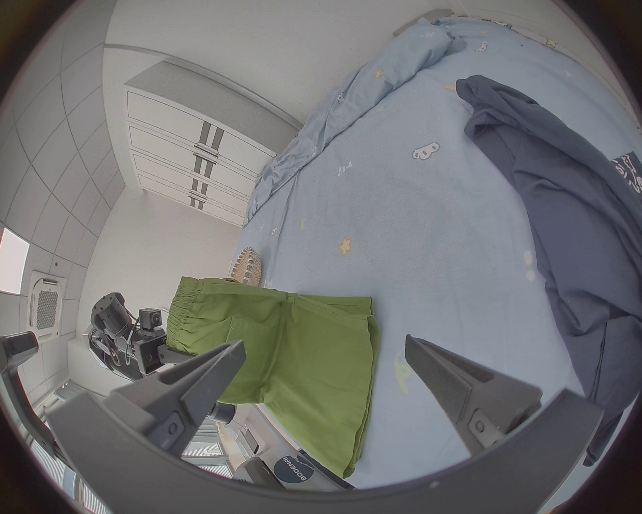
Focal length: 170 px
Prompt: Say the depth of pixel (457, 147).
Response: 7.9 inches

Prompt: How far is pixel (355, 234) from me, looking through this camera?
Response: 13.0 inches

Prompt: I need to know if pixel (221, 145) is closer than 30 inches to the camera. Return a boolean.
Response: False

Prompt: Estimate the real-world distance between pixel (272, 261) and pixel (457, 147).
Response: 23.6 inches

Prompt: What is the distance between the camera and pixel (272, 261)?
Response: 24.2 inches

